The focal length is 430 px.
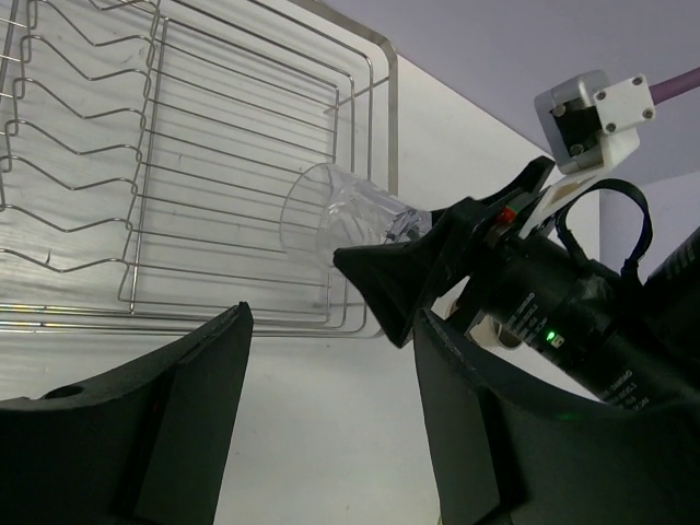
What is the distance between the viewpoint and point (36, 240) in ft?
1.13

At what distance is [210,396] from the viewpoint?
108mm

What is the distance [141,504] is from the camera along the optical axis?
0.248 feet

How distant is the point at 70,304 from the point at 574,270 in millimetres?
373

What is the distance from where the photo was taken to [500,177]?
701mm

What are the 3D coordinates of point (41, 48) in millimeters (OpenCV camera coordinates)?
(-263, -185, 363)

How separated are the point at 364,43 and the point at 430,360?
0.55 meters

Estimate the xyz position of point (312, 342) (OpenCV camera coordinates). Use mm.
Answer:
(-40, 86, 473)

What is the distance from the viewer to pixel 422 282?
0.24m

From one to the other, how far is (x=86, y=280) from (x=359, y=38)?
442 millimetres

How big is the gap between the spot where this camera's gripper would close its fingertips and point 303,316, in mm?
326

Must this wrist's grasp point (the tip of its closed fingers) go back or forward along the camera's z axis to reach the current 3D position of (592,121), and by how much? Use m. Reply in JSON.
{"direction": "forward", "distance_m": 0.031}

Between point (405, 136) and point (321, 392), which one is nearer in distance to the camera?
point (321, 392)

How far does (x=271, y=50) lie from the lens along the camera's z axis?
1.603ft

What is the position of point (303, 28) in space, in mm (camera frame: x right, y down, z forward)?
(-55, -287, 516)

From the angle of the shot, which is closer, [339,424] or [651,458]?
[651,458]

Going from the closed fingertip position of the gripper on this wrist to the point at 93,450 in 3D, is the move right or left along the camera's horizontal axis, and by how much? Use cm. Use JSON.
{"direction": "left", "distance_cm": 3.0}

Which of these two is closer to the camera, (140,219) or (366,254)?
(366,254)

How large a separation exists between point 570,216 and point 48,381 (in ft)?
2.75

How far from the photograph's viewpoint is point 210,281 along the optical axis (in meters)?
0.42

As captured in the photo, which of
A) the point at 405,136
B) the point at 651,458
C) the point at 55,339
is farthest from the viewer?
the point at 405,136

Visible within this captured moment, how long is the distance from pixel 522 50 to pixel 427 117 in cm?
14.9

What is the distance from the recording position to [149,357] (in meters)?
0.10

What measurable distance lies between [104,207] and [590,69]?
62.5 centimetres

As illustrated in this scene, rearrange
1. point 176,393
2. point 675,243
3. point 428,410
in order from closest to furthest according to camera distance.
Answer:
1. point 176,393
2. point 428,410
3. point 675,243

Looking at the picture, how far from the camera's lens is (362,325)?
20.02 inches

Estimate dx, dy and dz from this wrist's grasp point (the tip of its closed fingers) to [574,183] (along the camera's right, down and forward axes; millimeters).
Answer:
(111, -56, 48)
